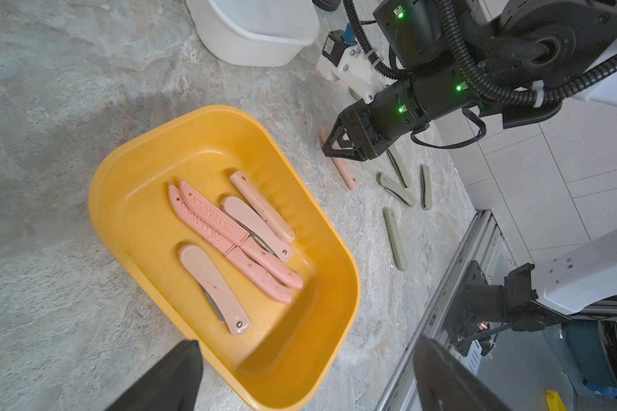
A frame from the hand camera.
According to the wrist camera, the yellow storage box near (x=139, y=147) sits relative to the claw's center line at 3.0 centimetres up.
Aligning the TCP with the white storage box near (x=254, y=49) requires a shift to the left.
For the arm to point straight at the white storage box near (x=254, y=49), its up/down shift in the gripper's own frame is 9.1 centimetres up.
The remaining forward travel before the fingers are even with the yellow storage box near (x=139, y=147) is 12.6 centimetres.
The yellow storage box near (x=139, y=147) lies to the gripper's left.
